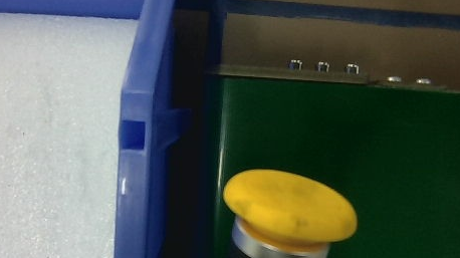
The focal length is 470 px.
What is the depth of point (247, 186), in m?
0.145
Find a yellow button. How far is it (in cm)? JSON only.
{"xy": [290, 210], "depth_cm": 13.4}
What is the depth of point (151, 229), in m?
0.181
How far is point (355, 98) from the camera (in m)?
0.229
